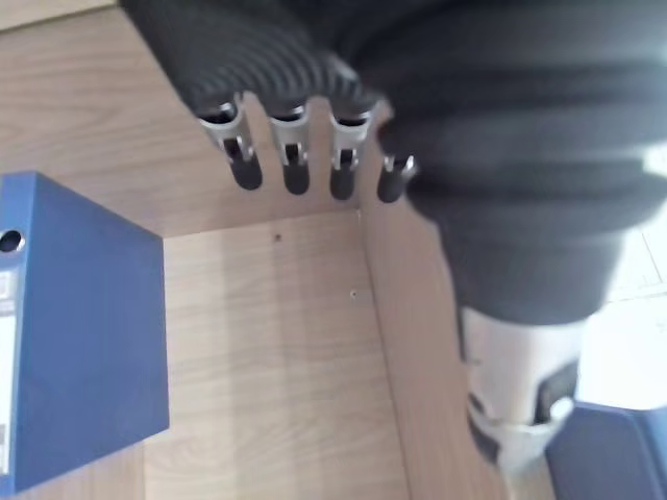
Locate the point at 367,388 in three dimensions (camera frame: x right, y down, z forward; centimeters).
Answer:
(3.6, 18.2, 44.6)

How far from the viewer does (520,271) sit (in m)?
0.064

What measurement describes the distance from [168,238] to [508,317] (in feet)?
1.715

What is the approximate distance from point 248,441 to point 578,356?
17.85 inches

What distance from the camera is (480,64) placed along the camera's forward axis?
0.128ft

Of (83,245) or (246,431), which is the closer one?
(83,245)

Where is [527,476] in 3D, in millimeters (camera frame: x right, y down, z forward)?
(63, 74, 108)

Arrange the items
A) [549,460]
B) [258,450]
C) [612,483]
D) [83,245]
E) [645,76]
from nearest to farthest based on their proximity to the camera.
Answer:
[645,76], [612,483], [549,460], [83,245], [258,450]

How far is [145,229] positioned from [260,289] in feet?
0.597

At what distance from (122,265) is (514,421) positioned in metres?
0.468

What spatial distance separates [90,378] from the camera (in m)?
0.336

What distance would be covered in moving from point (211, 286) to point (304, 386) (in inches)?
7.99

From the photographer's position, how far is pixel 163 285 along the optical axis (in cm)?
48.6

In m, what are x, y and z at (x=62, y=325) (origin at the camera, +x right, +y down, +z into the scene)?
(-0.279, 0.066, 0.314)

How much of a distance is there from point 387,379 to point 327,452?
125mm

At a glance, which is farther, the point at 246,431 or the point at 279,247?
the point at 279,247

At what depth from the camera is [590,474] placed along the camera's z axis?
0.087m

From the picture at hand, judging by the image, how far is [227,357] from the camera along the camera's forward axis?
0.452 metres

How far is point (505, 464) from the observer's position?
0.098 meters

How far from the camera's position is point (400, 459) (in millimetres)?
421

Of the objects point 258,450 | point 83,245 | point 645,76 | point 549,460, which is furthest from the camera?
point 258,450

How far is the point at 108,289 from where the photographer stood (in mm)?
383

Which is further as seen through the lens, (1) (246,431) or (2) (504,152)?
(1) (246,431)
